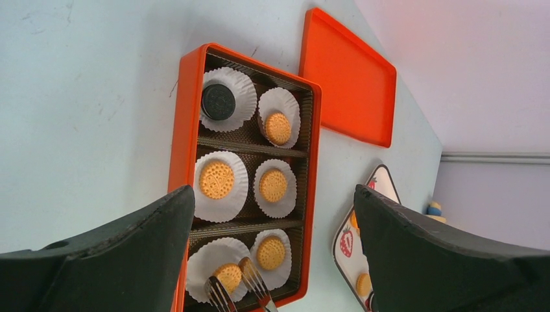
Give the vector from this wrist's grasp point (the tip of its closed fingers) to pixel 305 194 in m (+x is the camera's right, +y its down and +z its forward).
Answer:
(0.046, 0.038, 0.278)

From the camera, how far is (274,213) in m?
0.41

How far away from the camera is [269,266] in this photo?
418mm

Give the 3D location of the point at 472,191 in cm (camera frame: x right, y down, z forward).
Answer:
(62.8, 10.9, 88.4)

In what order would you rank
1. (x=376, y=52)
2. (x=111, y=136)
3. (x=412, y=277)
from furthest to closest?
(x=376, y=52), (x=111, y=136), (x=412, y=277)

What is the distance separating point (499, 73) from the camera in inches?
23.62

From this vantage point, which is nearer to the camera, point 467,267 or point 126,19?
point 467,267

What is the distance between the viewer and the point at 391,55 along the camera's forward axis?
675 mm

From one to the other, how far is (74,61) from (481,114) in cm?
87.9

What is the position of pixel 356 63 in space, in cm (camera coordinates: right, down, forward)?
(16.8, -19.7, 58.4)

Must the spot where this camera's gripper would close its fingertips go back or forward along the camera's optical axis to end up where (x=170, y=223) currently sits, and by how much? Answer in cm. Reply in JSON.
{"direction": "back", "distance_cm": 3.6}

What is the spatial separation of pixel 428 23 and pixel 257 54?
1.258ft

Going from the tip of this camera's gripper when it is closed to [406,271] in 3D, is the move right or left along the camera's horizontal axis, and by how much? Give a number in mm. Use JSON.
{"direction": "right", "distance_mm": 43}

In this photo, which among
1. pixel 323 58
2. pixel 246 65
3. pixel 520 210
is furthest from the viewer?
pixel 520 210

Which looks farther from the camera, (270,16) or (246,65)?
(270,16)

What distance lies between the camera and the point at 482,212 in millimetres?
839

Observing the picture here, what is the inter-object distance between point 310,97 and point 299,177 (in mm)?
125

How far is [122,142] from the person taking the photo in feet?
0.97

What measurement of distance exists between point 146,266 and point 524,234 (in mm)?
991

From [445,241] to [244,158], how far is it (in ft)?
1.09

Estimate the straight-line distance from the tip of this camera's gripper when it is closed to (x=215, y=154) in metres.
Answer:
0.22

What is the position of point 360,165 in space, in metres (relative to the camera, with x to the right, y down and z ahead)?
(0.185, 0.018, 0.611)

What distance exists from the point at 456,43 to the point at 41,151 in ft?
2.34

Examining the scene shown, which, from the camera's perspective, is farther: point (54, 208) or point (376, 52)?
point (376, 52)

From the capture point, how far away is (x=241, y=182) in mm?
385

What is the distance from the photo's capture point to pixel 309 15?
478mm

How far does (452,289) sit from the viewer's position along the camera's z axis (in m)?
0.07
